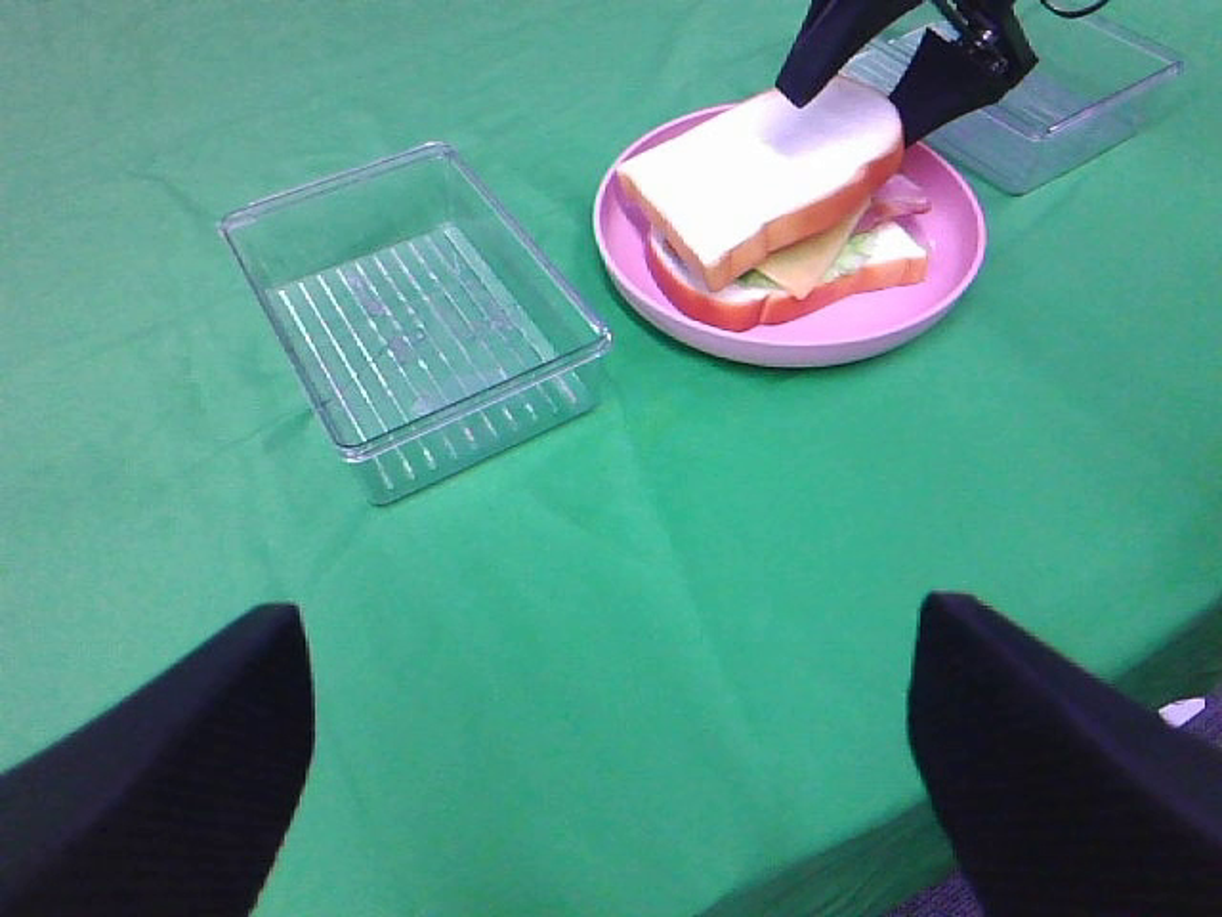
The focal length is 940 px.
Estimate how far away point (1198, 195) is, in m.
0.565
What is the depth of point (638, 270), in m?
0.520
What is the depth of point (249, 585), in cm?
40.9
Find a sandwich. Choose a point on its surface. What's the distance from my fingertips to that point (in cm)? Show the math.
Where the fingertips would meet: at (606, 664), depth ≈ 12.1 cm
Sandwich: at (778, 205), depth ≈ 47.7 cm
Ahead = object depth - fingertip depth = 47.7 - 12.1 = 35.6 cm
Right of the fingertips ≈ 8.6 cm
Down from the fingertips ≈ -13.9 cm
Straight-line distance = √(ahead² + right² + down²) = √(35.6² + 8.6² + (-13.9)²) = 39.2 cm
